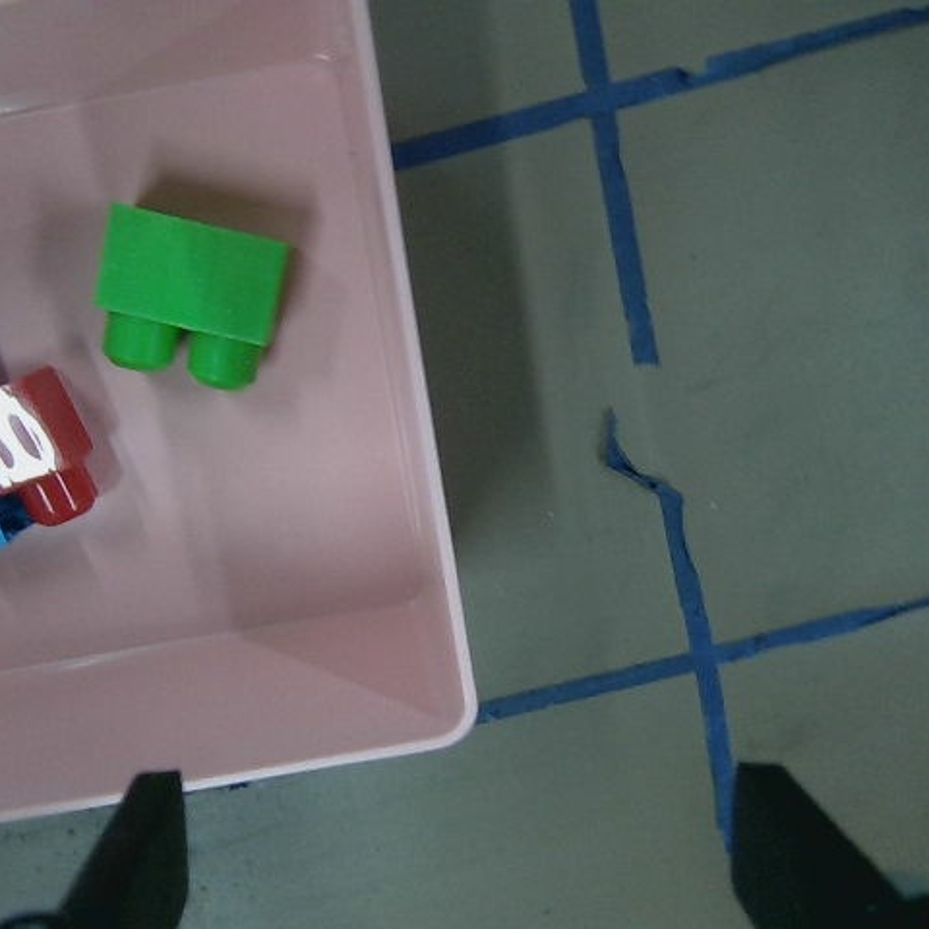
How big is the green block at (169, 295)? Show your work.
True size ≈ 6.7 cm
Edges: (99, 280), (275, 319)
Size in pixels = √((275 - 99)² + (319 - 280)²) = 180 px
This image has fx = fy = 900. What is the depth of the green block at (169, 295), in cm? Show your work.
Distance = focal length · true size / size in pixels = 900 · 6.7 / 180 = 33.5 cm
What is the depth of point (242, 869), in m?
0.443
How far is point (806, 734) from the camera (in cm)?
43.2
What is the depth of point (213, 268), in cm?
34.0
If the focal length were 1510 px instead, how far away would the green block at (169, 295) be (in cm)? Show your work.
Distance = focal length · true size / size in pixels = 1510 · 6.7 / 180 = 56.2 cm
